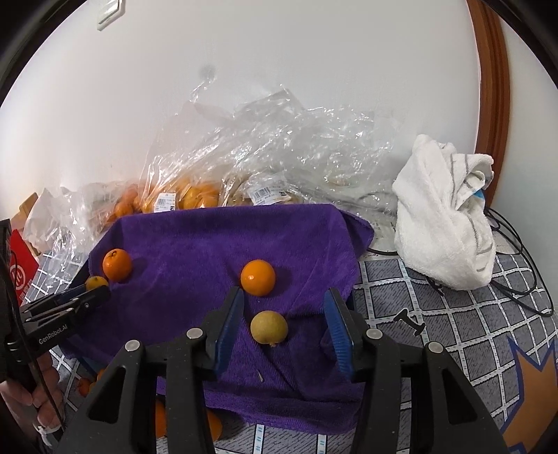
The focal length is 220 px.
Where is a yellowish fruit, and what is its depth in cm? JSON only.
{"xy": [269, 327], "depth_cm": 14.5}
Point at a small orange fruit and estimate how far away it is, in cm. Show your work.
Pixel: (258, 278)
Edges: (258, 259), (258, 297)
Size in pixels = 297 - 259 = 38 px
Physical size ≈ 3.3 cm
Depth = focal length · physical size / size in pixels = 220 · 3.3 / 38 = 19.1 cm
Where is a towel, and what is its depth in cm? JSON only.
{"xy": [195, 241], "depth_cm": 26.2}
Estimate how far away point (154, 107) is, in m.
0.312
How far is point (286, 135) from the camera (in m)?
0.301
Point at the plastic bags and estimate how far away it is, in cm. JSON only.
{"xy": [244, 164], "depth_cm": 32.4}
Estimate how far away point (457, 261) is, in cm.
14.4
